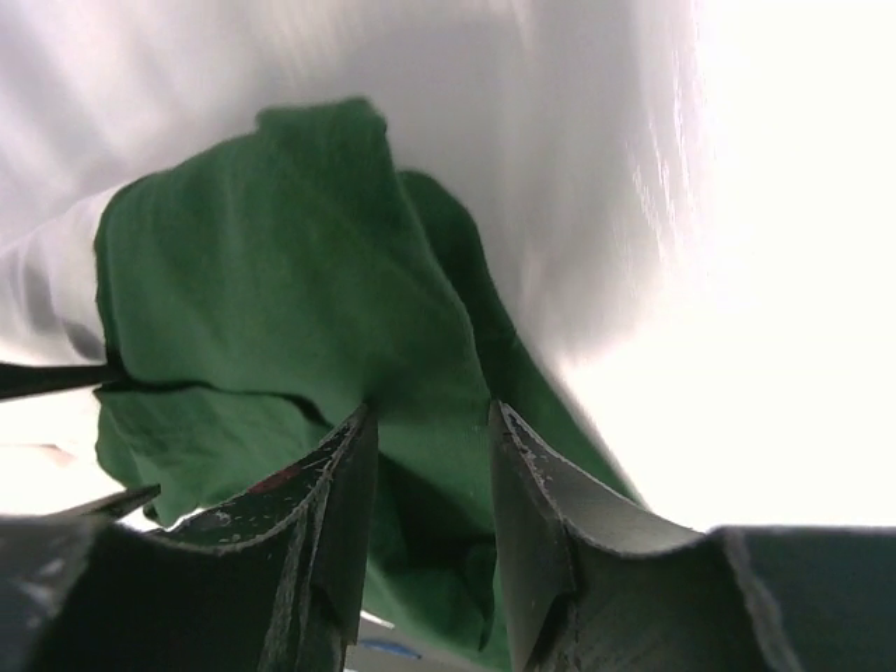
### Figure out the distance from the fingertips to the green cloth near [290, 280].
52 mm

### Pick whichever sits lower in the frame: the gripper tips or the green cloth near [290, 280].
the gripper tips

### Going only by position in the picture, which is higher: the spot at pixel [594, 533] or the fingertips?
the fingertips

